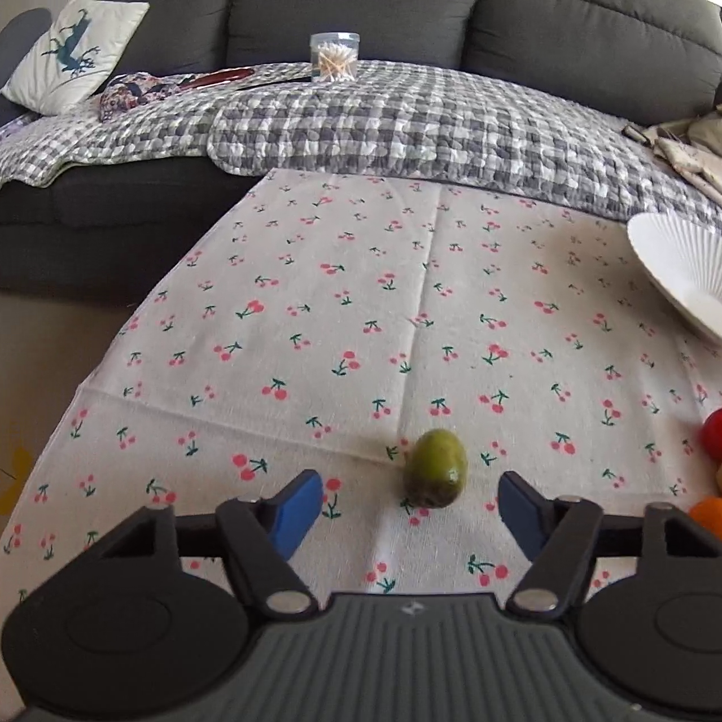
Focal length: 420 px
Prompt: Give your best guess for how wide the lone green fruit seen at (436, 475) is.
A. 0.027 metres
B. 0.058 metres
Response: A. 0.027 metres

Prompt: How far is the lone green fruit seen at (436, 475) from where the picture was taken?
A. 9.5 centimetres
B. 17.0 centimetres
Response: B. 17.0 centimetres

